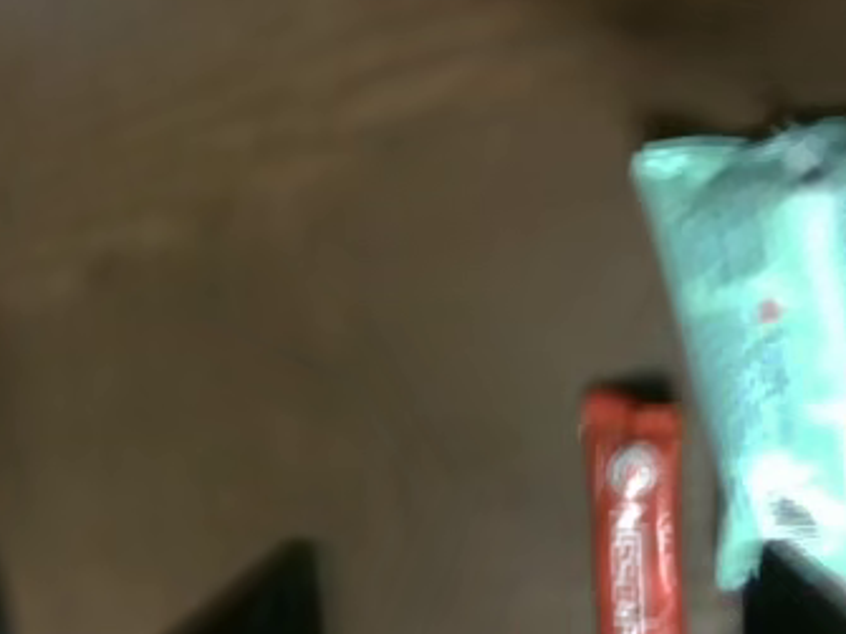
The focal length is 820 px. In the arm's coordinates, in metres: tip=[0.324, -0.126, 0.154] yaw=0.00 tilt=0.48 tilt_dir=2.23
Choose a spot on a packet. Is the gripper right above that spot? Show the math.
Packet: pixel (804, 221)
Going straight down, the gripper lands at: (684, 365)
Error right in the image ≈ 0.033 m
Error up in the image ≈ 0.043 m
Image right, in the arm's axes = (cos(yaw), sin(yaw)) = (cos(0.00), sin(0.00)) = (1.000, 0.000)
Image up, in the arm's axes = (-sin(yaw), cos(yaw)) = (0.000, 1.000)
Move = error right × image right + error up × image up = 0.033 × (1.000, 0.000) + 0.043 × (0.000, 1.000) = (0.033, 0.043) m
Target = tip + move = (0.324, -0.126) + (0.033, 0.043) = (0.357, -0.083) m
Length of the move = √(0.033² + 0.043²) = 0.054 m
Lined up (within 0.02 m)? 0.054 ≥ 0.02, so no
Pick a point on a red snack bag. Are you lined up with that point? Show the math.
Red snack bag: pixel (630, 430)
Going straight down, the gripper lands at: (684, 365)
Error right in the image ≈ -0.015 m
Error up in the image ≈ -0.021 m
Image right, in the arm's axes = (cos(yaw), sin(yaw)) = (cos(0.00), sin(0.00)) = (1.000, 0.000)
Image up, in the arm's axes = (-sin(yaw), cos(yaw)) = (0.000, 1.000)
Move = error right × image right + error up × image up = -0.015 × (1.000, 0.000) + (-0.021) × (0.000, 1.000) = (-0.015, -0.021) m
Target = tip + move = (0.324, -0.126) + (-0.015, -0.021) = (0.309, -0.147) m
Length of the move = √((-0.015)² + (-0.021)²) = 0.026 m
Lined up (within 0.02 m)? 0.026 ≥ 0.02, so no
